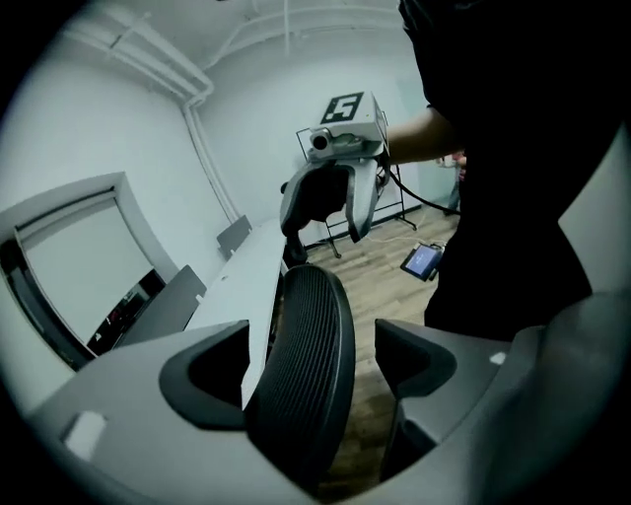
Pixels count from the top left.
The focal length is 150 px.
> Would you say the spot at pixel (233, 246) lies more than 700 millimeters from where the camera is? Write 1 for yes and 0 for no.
1
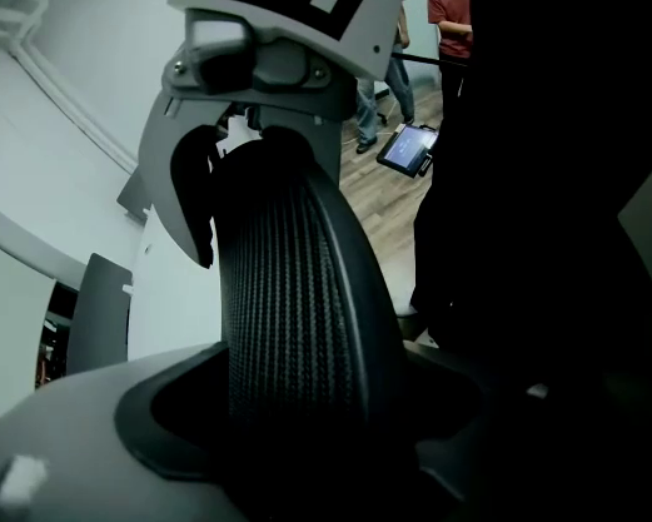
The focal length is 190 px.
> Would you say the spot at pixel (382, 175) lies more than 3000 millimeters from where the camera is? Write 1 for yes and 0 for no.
0
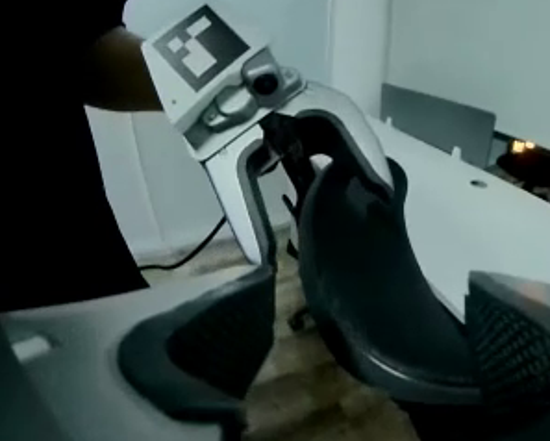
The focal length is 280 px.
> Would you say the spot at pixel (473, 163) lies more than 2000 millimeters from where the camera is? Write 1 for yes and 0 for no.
0
